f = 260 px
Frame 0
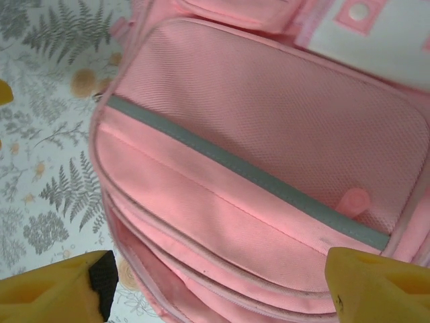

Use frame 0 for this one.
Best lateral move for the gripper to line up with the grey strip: right.
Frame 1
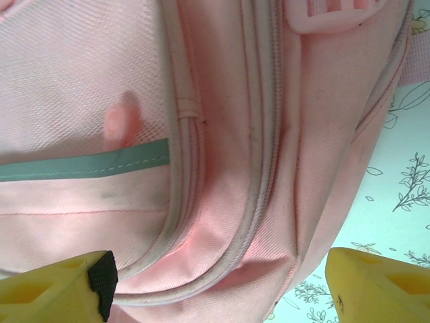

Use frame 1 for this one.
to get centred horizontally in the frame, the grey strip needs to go right.
